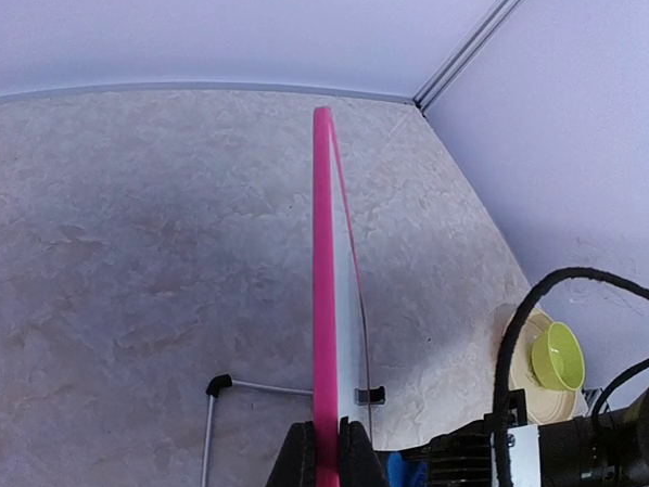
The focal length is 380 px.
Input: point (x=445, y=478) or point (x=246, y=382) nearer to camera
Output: Point (x=445, y=478)
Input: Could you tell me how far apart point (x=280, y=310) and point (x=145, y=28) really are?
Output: Roughly 0.387 m
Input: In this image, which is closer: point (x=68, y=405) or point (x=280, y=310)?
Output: Point (x=68, y=405)
